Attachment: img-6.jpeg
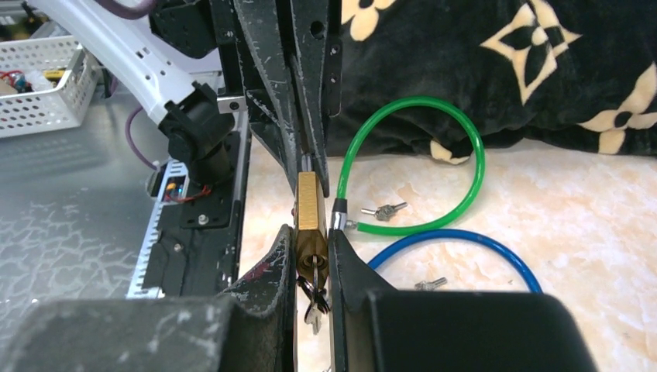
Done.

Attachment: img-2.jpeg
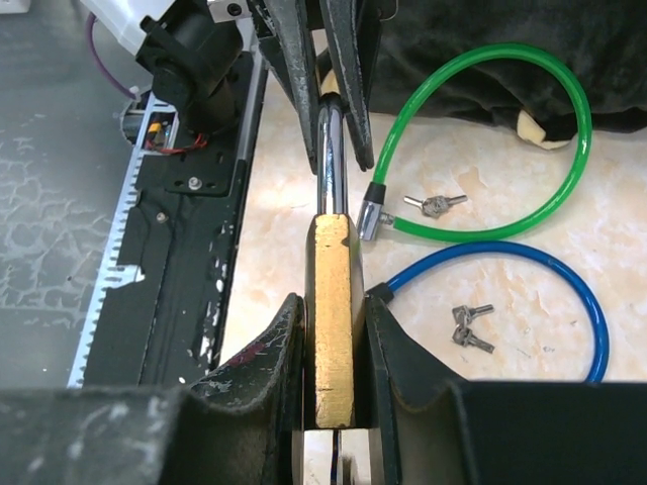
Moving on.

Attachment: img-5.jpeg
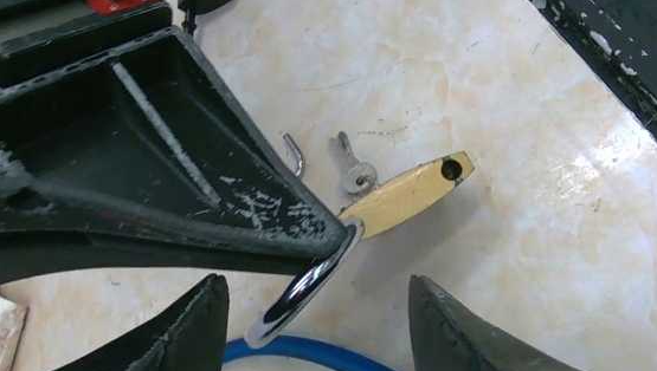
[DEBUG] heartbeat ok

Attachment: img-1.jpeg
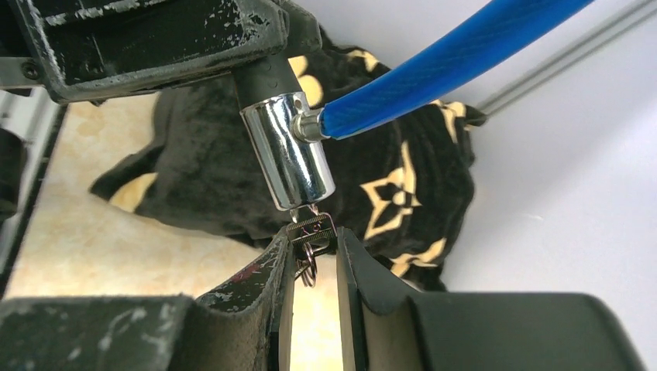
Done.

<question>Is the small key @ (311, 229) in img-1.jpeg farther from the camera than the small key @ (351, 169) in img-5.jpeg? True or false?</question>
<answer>false</answer>
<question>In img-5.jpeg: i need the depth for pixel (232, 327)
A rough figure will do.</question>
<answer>321 millimetres</answer>
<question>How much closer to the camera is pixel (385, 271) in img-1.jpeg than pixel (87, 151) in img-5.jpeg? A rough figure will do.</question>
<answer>39 millimetres</answer>
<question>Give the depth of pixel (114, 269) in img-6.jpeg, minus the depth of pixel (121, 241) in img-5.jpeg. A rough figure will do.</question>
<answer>300 millimetres</answer>
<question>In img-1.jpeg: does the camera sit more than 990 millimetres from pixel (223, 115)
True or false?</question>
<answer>false</answer>
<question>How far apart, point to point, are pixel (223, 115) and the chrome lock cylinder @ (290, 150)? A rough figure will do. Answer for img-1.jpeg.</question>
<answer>310 millimetres</answer>
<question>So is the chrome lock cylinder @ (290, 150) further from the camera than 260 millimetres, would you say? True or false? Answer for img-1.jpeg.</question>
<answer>false</answer>
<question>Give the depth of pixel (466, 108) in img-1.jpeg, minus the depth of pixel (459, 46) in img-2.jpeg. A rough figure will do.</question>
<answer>310 millimetres</answer>
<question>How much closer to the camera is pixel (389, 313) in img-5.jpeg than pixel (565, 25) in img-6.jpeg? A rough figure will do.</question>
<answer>190 millimetres</answer>
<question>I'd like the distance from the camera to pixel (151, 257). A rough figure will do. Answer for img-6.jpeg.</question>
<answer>443 millimetres</answer>
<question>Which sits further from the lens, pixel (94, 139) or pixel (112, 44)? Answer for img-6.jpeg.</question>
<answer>pixel (94, 139)</answer>
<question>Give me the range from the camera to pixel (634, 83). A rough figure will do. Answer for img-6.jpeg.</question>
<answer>463 millimetres</answer>
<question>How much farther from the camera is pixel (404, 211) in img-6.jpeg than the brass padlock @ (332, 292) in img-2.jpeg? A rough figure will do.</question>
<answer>373 millimetres</answer>
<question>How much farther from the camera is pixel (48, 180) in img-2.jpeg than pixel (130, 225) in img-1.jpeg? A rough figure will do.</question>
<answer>65 millimetres</answer>
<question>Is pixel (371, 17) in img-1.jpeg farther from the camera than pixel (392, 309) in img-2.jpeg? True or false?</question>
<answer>true</answer>
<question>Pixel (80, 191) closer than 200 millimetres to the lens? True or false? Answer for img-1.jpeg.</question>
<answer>false</answer>
